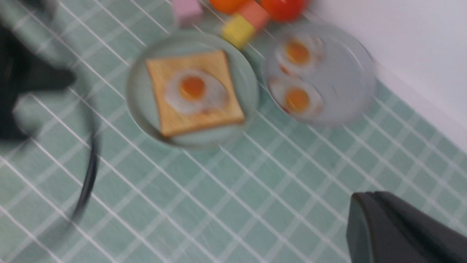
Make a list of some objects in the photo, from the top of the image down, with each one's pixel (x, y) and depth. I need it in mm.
1. yellow block: [238, 31]; 497 mm
2. fried egg: [297, 56]; 534 mm
3. bread slice: [215, 63]; 489 mm
4. gray plate: [345, 81]; 543 mm
5. fried egg: [189, 91]; 460 mm
6. fried egg: [300, 99]; 509 mm
7. green plate: [141, 104]; 472 mm

